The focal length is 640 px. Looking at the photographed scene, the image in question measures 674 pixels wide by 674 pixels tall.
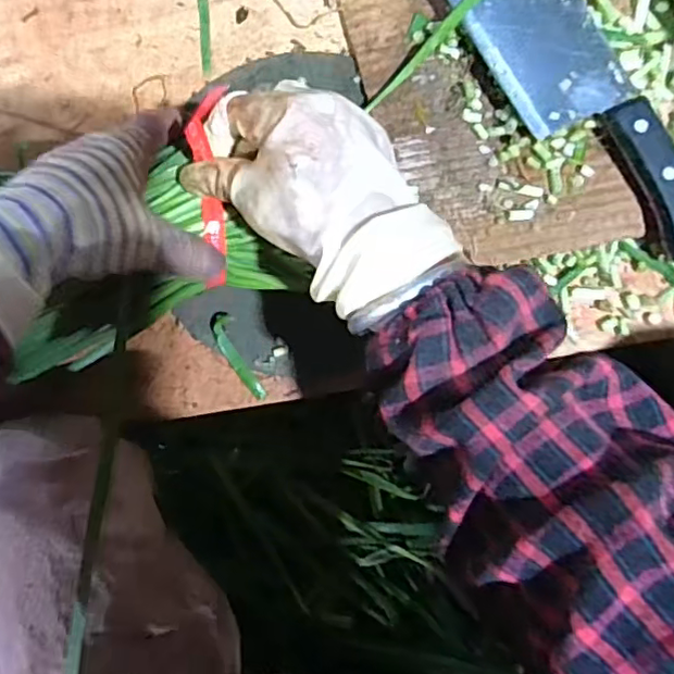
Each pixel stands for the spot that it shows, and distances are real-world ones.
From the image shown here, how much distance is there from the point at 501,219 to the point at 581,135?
7.0 cm

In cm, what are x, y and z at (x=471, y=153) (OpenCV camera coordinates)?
(8.1, -11.8, 41.6)

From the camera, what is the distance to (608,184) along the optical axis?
1.376 ft

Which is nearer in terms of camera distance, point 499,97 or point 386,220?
point 386,220

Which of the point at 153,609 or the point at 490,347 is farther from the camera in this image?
the point at 153,609

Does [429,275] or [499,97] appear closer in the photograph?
[429,275]

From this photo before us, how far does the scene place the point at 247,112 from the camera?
0.301 meters

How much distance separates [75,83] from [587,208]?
34.2 cm

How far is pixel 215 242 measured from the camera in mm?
352

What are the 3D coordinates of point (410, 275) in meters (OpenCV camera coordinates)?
(0.029, -0.028, 0.285)

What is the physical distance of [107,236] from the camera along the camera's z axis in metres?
0.275

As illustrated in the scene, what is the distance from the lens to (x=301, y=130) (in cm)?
29.0

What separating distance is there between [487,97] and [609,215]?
0.337 ft

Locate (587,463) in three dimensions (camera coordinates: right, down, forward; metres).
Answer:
(0.085, 0.043, 0.257)

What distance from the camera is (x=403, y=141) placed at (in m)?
0.414

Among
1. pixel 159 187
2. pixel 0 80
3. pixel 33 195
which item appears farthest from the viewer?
pixel 0 80

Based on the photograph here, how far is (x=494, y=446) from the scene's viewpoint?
254 mm

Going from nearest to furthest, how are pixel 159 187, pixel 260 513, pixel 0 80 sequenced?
pixel 159 187, pixel 0 80, pixel 260 513

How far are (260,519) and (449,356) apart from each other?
0.884 feet

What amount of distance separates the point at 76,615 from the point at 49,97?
32.5cm

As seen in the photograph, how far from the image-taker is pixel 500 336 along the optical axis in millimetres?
264

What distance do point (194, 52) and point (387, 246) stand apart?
231 mm

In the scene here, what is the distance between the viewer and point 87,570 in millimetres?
321
